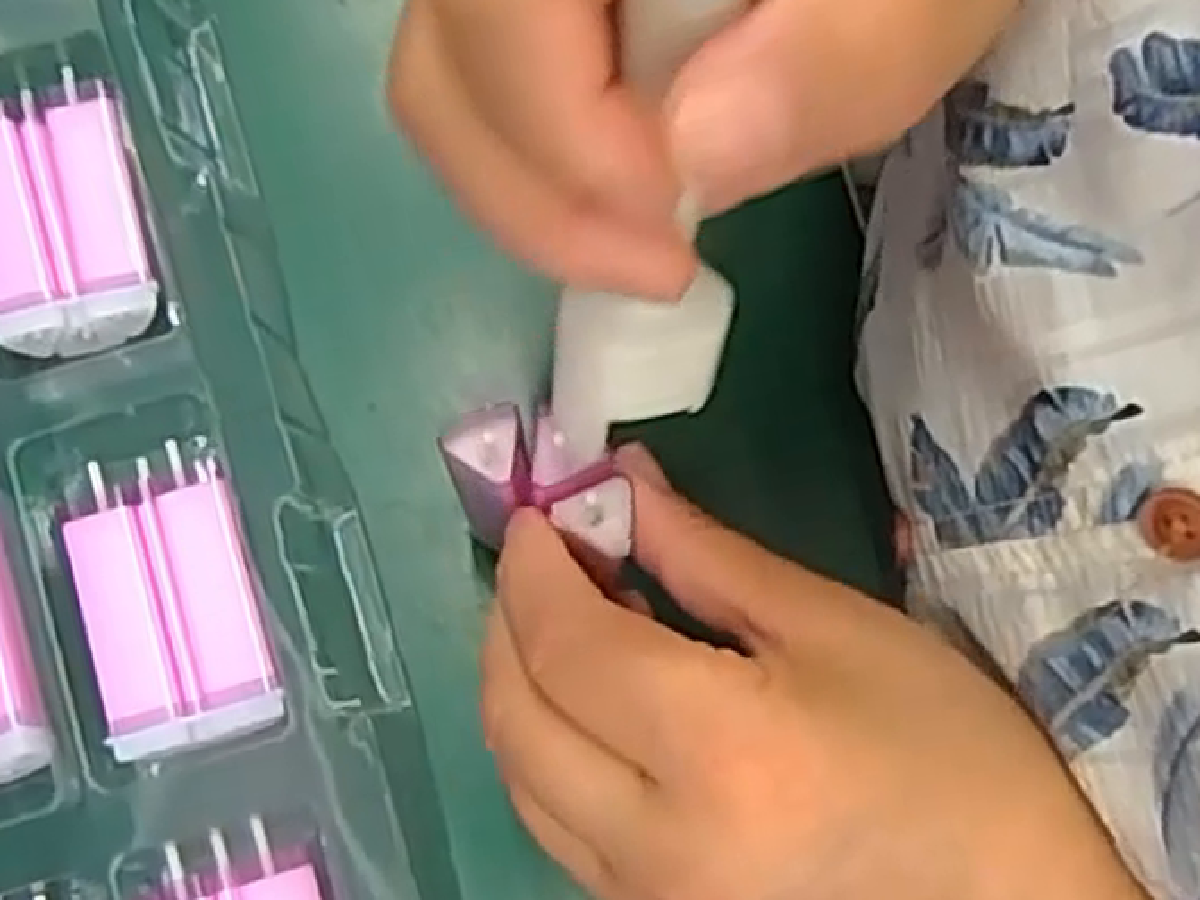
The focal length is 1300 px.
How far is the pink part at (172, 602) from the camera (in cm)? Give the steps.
Edge pixels: (95, 464), (166, 755)
Real span ≈ 6.9 cm
Span in pixels = √((166 - 95)² + (755 - 464)²) = 300 px
Depth = focal length · real span / span in pixels = 1300 · 6.9 / 300 = 29.9 cm
